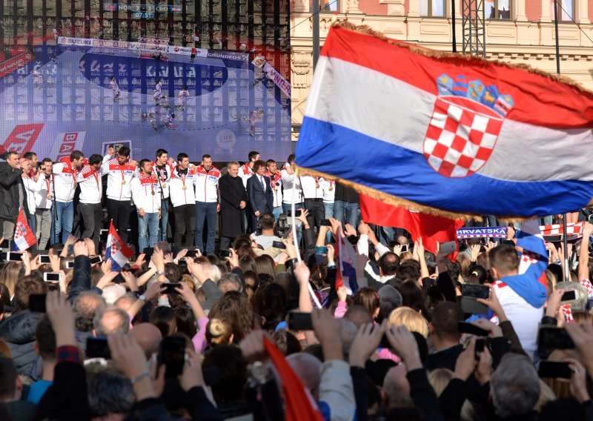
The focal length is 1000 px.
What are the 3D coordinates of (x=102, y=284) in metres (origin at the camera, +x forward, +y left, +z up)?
(7.67, 1.49, -0.57)

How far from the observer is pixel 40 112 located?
2288 cm

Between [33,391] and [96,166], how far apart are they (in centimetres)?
1359

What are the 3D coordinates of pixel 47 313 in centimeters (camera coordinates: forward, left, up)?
(423, 105, -43)

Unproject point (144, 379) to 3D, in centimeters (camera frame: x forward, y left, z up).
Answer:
(393, 60, -66)

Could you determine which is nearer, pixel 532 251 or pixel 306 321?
pixel 306 321

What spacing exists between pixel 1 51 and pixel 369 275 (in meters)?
15.2

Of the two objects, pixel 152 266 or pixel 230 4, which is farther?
pixel 230 4

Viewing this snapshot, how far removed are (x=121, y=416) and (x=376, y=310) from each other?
3.23 meters

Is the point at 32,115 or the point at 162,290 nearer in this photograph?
the point at 162,290

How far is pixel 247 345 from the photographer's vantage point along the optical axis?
3889 mm

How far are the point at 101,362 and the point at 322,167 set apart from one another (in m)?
3.71

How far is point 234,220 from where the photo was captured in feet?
63.5

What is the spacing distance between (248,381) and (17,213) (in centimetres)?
1363

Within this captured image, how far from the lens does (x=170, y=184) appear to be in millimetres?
18969

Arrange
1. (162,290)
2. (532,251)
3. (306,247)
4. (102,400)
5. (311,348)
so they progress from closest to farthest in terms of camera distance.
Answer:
(102,400) < (311,348) < (162,290) < (532,251) < (306,247)

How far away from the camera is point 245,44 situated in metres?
25.7

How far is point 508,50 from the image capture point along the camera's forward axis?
34656 millimetres

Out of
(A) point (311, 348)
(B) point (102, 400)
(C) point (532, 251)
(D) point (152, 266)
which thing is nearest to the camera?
(B) point (102, 400)

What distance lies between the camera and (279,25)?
2658 centimetres

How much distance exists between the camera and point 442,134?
8.18 metres

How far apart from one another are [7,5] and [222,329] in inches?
725

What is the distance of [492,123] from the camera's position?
8.21m
